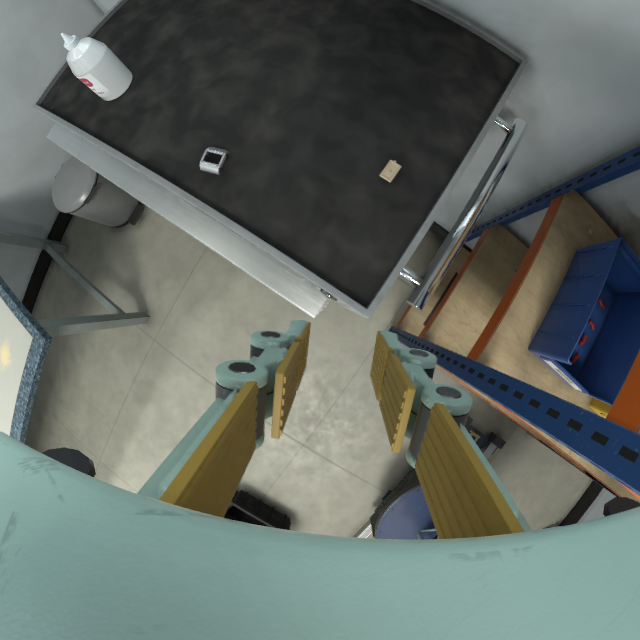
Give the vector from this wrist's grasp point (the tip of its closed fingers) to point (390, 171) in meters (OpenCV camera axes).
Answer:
(0.066, -0.190, 0.141)

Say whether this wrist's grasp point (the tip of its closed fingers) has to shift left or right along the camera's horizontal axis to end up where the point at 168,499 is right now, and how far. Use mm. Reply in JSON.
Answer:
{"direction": "left", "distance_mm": 43}

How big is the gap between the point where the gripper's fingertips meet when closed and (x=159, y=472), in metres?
0.137

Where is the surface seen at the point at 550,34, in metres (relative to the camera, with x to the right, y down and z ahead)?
(0.312, -0.387, 0.252)

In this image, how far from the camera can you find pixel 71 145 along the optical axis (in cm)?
38.6

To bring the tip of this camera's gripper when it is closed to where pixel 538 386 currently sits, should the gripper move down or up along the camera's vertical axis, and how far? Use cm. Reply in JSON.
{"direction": "down", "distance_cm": 9.7}

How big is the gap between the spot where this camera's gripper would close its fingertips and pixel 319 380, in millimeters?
1155

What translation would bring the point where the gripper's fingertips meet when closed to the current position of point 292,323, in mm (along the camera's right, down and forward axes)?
(-30, -23, 11)

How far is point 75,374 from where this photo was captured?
1378 millimetres

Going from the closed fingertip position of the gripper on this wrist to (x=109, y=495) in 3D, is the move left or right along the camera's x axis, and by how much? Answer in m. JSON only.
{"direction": "left", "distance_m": 0.035}

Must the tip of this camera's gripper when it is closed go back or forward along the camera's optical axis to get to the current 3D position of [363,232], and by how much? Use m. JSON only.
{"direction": "forward", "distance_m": 0.151}

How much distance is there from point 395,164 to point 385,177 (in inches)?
0.82

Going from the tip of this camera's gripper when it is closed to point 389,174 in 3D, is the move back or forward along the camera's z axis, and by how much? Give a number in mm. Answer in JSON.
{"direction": "forward", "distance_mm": 141}

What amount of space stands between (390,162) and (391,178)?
0.065 feet

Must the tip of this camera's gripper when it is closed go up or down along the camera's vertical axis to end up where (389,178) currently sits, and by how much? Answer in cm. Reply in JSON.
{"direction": "up", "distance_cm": 18.1}

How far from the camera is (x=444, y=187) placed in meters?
0.345

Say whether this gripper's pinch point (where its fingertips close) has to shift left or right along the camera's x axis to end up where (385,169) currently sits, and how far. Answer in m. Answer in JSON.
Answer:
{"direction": "right", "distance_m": 0.060}

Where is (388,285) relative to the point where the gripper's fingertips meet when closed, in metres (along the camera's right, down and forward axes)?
(0.059, -0.061, 0.144)

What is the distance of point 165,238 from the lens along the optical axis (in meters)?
1.322

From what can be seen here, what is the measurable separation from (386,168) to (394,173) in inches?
0.41
